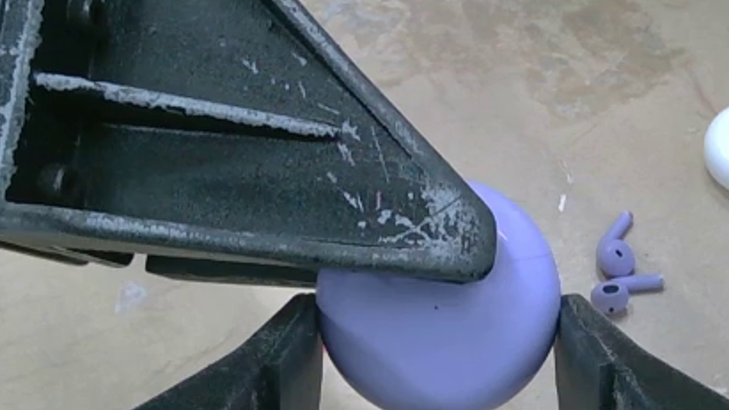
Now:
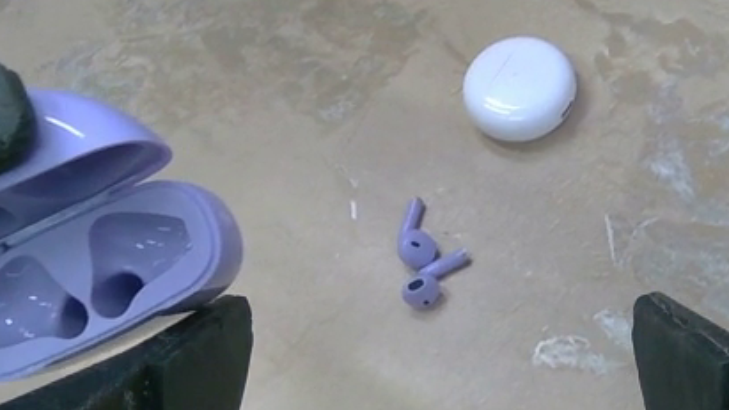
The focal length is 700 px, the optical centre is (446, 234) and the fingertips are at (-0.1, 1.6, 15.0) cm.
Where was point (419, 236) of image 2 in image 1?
[623, 248]
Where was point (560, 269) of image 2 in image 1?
out of view
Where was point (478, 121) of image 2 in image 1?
[710, 165]
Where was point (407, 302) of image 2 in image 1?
[593, 302]
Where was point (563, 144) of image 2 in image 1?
out of view
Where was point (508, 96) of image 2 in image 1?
out of view
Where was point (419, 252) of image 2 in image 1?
[619, 262]
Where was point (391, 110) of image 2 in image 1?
[624, 127]
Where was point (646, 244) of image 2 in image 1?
out of view
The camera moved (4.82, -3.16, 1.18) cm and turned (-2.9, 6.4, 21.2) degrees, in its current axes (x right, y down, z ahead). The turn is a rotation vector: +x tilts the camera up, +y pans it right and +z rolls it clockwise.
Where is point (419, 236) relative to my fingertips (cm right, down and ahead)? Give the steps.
In image 1: (623, 248)
Lens distortion: small
With the camera's turn undone = (623, 248) rotated by (2.9, -6.4, -21.2) degrees = (531, 164)
Disparity in x = 531 - 419 = 112 px
Pixels from centre = 531 - 446 = 85 px
Depth = (focal length · move right - pixels from centre · move ahead) / disparity = (700 · 4.82 - 85 · 1.18) / 112 = (3374 - 100.3) / 112 = 3273.7 / 112 = 29.2 cm
Right of the camera = (x - centre x) · depth / focal length = (419 - 446) · 29.2 / 700 = -1.1 cm
Down from the camera = (y - centre y) · depth / focal length = (236 - 234) · 29.2 / 700 = 0.1 cm
From the fingertips = (right, down, depth) - fingertips = (-1.1, 0.1, 29.2) - (-0.1, 1.6, 15.0) = (-1.0, -1.5, 14.2) cm
Would closing now pinch that exact spot? no
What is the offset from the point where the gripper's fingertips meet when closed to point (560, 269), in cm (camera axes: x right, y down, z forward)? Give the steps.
In image 1: out of view, so can't triangulate
Depth by eye ≈ 28.3 cm
Right of the camera = (x - centre x) · depth / focal length = (560 - 446) · 28.3 / 700 = 4.6 cm
Down from the camera = (y - centre y) · depth / focal length = (269 - 234) · 28.3 / 700 = 1.4 cm
From the fingertips = (right, down, depth) - fingertips = (4.6, 1.4, 28.3) - (-0.1, 1.6, 15.0) = (4.7, -0.2, 13.3) cm
Would closing now pinch that exact spot? no
